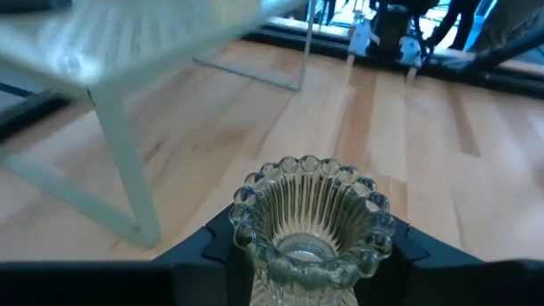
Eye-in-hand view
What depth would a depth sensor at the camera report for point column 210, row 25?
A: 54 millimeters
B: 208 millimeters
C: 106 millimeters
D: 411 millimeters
B
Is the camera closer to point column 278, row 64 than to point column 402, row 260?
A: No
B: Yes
A
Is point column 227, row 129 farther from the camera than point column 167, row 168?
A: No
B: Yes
B
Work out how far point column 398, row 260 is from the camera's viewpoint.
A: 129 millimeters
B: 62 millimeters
B
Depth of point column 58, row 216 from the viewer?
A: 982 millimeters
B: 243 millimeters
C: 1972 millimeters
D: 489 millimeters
B
